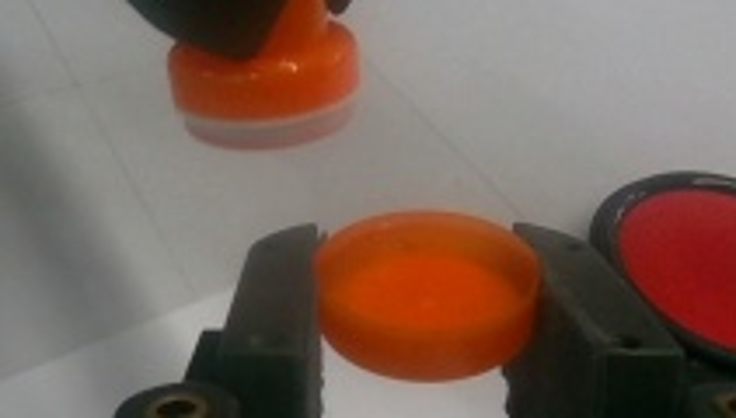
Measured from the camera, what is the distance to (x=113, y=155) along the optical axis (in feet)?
0.722

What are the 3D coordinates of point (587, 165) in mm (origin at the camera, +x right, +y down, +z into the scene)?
(66, -13, 232)

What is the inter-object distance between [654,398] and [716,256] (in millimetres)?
136

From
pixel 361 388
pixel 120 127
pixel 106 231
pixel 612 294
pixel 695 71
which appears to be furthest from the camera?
pixel 695 71

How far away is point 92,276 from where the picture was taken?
7.38 inches

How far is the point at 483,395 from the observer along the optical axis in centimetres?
17.1

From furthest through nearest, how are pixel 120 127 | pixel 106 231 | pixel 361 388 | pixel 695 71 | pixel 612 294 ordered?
1. pixel 695 71
2. pixel 120 127
3. pixel 106 231
4. pixel 361 388
5. pixel 612 294

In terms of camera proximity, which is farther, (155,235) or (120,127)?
(120,127)

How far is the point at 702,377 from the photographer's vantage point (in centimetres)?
16.7

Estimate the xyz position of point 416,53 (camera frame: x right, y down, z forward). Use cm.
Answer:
(1.7, -5.4, 26.8)

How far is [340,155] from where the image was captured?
0.745ft

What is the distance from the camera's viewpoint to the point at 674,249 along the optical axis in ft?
0.631

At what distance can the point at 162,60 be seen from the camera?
0.254 metres

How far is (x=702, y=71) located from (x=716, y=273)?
0.369 ft

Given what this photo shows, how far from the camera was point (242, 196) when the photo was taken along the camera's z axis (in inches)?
8.33

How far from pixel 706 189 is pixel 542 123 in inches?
2.20

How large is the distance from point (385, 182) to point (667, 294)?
3.21 inches

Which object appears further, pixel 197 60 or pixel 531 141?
pixel 531 141

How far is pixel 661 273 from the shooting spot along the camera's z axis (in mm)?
186

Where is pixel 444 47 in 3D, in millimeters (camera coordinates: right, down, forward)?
(27, -57, 273)

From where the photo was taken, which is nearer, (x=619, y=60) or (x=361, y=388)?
(x=361, y=388)
